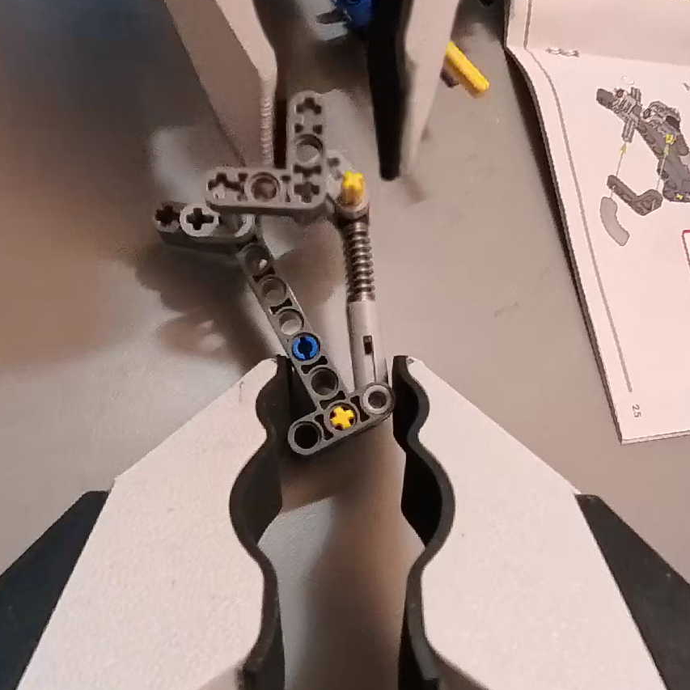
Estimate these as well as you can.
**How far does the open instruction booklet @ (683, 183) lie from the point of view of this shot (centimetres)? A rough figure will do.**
22

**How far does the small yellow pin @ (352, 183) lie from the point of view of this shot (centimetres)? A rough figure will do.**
14

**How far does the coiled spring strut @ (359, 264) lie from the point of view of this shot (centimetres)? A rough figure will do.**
14

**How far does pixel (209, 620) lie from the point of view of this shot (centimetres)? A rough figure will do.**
7

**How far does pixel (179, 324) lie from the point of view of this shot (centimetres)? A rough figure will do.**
16

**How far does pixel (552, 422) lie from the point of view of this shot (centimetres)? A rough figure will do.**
18

